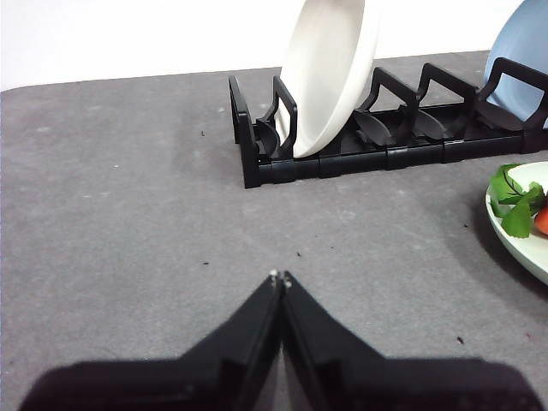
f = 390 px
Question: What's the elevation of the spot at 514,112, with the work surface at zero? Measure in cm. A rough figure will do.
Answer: 2 cm

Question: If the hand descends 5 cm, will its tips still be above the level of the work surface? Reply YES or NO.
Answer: YES

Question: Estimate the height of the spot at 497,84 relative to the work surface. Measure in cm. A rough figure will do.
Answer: 4 cm

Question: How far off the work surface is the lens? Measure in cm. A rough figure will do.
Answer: 21 cm

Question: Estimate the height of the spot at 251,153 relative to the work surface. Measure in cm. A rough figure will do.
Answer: 4 cm

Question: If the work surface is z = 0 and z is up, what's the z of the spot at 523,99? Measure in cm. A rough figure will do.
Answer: 3 cm

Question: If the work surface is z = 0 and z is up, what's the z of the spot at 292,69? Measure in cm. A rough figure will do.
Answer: 8 cm

